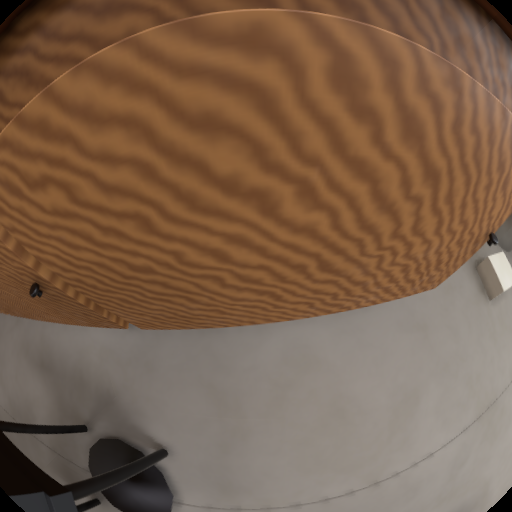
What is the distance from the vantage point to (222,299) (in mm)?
349

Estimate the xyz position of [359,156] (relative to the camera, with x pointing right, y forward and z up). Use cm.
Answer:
(8.4, 14.0, 8.0)

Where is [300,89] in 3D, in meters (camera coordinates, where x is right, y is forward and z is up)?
(0.028, 0.098, 0.103)

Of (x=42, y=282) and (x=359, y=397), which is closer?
(x=42, y=282)

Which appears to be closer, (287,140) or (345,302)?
(287,140)

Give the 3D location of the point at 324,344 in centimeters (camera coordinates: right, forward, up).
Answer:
(23.0, 63.0, -29.8)

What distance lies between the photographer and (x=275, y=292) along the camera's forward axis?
1.128 feet

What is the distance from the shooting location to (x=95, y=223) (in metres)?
0.169

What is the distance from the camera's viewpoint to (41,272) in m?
0.236

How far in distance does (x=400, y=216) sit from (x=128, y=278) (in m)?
0.375

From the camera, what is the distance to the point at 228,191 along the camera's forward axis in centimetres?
16.4

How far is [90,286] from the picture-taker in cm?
27.8

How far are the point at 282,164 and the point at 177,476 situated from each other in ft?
2.899

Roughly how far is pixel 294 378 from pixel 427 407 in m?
0.558

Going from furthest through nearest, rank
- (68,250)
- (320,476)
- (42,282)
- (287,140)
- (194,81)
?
1. (320,476)
2. (42,282)
3. (68,250)
4. (287,140)
5. (194,81)

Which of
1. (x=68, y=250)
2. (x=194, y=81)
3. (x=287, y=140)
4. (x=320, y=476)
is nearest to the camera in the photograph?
(x=194, y=81)

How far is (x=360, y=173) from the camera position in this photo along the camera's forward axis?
155 mm

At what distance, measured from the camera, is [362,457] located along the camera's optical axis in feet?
1.255

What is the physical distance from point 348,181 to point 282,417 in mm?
662

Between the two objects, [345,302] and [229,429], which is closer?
[345,302]

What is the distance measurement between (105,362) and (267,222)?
0.864 metres

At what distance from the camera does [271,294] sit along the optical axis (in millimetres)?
349

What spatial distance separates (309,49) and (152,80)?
0.307 ft
